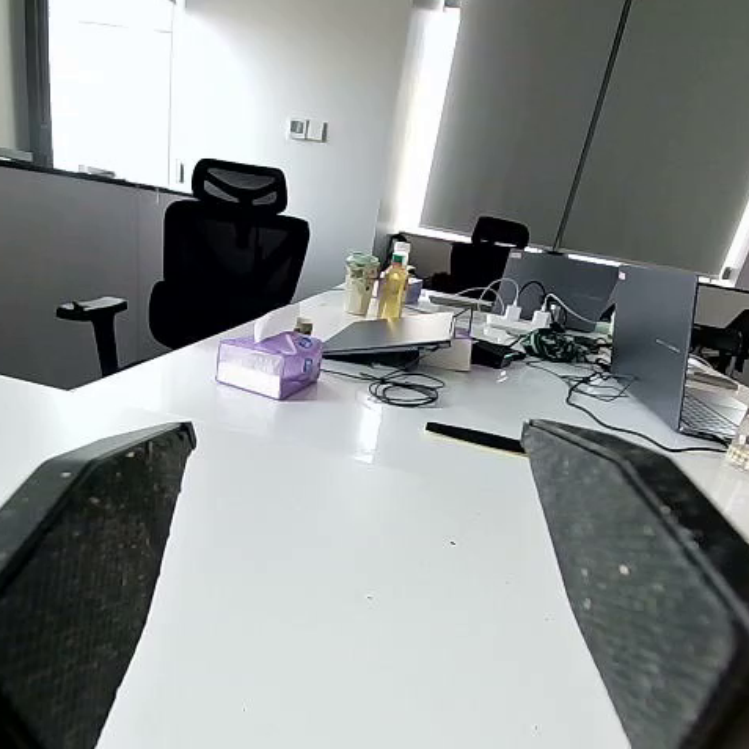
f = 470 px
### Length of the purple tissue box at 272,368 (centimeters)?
13.2 centimeters

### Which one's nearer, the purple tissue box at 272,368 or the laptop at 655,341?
the purple tissue box

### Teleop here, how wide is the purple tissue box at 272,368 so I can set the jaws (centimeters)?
7.3 centimeters

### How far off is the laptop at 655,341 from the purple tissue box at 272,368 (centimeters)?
63.5 centimeters

